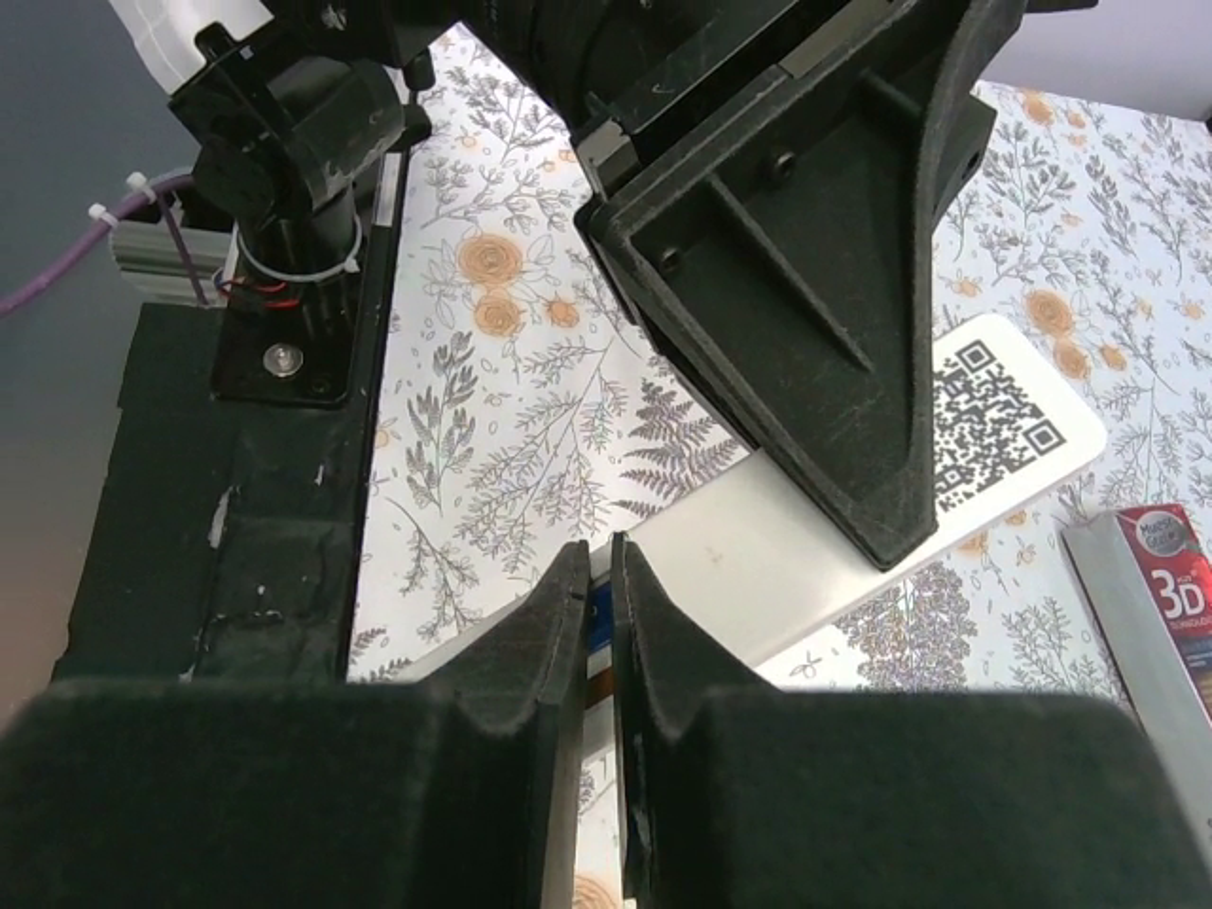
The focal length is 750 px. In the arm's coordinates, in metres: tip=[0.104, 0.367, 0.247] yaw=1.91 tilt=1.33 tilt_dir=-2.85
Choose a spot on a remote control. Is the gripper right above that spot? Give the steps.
Remote control: at (985, 427)
Going straight down, the gripper lands at: (599, 558)
Error right in the image ≈ 0.066 m
Error up in the image ≈ 0.018 m
Image right, in the arm's axes = (cos(yaw), sin(yaw)) = (cos(1.91), sin(1.91)) = (-0.333, 0.943)
Image up, in the arm's axes = (-sin(yaw), cos(yaw)) = (-0.943, -0.333)
Move = error right × image right + error up × image up = 0.066 × (-0.333, 0.943) + 0.018 × (-0.943, -0.333) = (-0.039, 0.056) m
Goal = tip + move = (0.104, 0.367) + (-0.039, 0.056) = (0.065, 0.423) m
Distance to move = √((-0.039)² + 0.056²) = 0.068 m
Lined up (within 0.02 m)? 0.068 ≥ 0.02, so no
